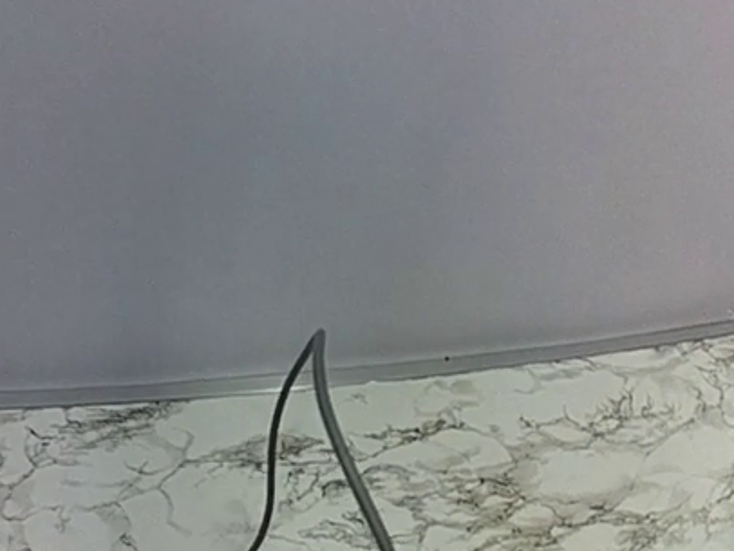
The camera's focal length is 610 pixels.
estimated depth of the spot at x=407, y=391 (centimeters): 61.8
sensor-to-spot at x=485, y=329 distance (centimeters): 65.9
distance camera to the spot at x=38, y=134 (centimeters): 41.2
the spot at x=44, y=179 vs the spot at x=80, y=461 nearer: spot at x=44, y=179
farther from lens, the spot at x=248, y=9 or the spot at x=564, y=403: spot at x=564, y=403
